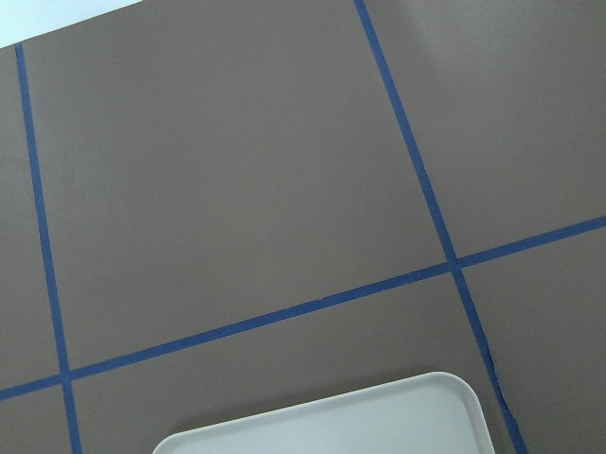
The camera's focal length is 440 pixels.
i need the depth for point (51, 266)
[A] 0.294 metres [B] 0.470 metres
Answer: B
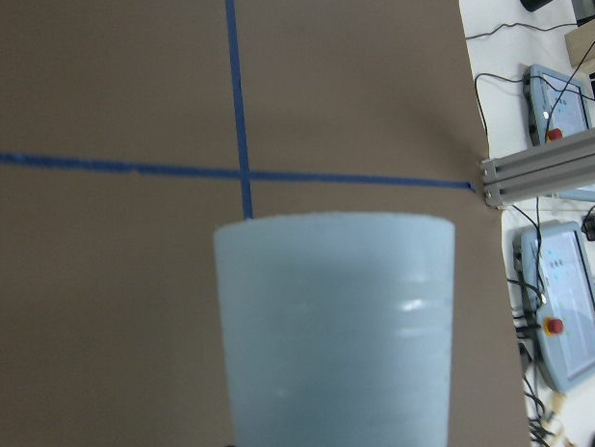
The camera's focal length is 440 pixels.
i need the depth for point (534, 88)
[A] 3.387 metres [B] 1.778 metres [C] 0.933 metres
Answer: C
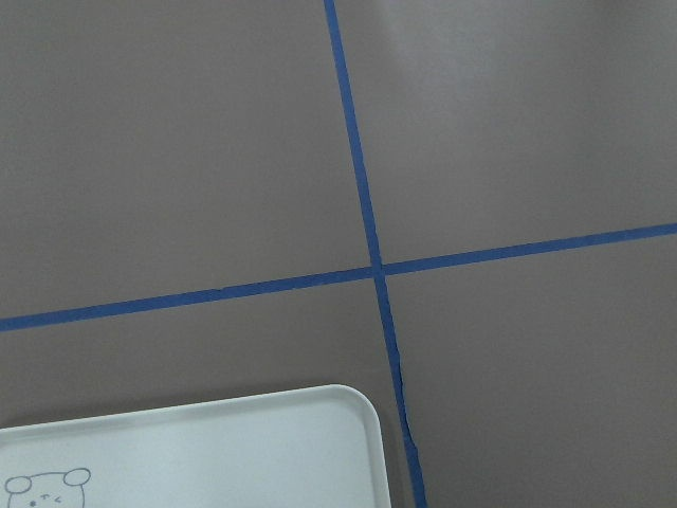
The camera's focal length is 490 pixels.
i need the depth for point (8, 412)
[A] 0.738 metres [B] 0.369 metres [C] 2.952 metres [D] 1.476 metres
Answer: B
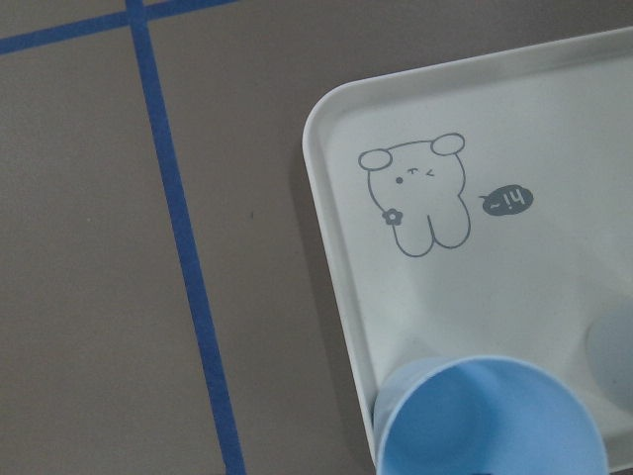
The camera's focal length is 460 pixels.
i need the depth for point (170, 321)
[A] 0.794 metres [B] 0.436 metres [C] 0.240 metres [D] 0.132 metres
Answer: C
